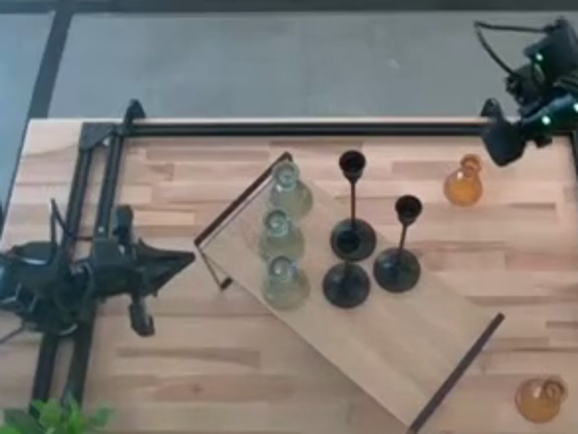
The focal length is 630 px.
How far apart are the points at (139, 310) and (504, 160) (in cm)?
54.3
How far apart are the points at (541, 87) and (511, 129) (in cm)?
7.4
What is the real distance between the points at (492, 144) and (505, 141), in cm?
2.0
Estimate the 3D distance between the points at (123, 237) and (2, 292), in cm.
17.0
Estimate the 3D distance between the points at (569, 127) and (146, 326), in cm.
63.2
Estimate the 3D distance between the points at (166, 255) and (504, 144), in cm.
50.0
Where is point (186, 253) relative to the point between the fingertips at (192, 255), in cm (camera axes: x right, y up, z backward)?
-0.7, 0.3, 0.6
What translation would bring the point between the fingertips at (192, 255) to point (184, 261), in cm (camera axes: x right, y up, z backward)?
-0.9, -0.8, 1.2
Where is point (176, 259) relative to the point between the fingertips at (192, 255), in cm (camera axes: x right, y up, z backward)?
-1.9, -0.5, 1.3
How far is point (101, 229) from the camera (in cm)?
83.4
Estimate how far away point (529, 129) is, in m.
0.91
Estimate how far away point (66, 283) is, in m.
0.82
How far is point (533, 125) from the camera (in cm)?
90.1
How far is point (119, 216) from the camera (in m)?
0.89
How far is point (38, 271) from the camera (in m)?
0.78
